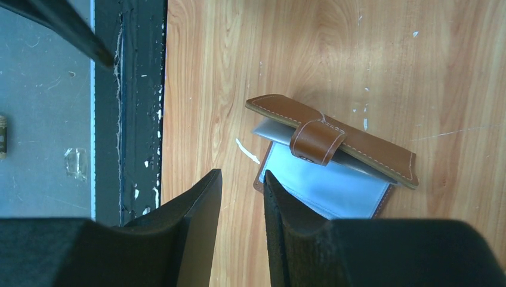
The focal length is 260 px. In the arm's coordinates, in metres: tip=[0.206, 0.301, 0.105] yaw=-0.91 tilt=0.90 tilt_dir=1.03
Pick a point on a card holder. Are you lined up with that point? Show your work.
Card holder: pixel (348, 188)
Going straight down, the gripper lands at: (283, 160)
Offset right in the picture ≈ 0.054 m
Offset up in the picture ≈ -0.019 m
Picture right, in the arm's axes = (cos(yaw), sin(yaw)) = (cos(-0.91), sin(-0.91)) = (0.614, -0.790)
Picture up, in the arm's axes = (-sin(yaw), cos(yaw)) = (0.790, 0.614)
Move = offset right * picture right + offset up * picture up = 0.054 * (0.614, -0.790) + (-0.019) * (0.790, 0.614) = (0.018, -0.054) m
Goal = tip + move = (0.206, 0.301) + (0.018, -0.054) = (0.224, 0.247) m
Length of the move = sqrt(0.018^2 + (-0.054)^2) = 0.057 m
Lined up (within 0.02 m)? 0.057 >= 0.02, so no
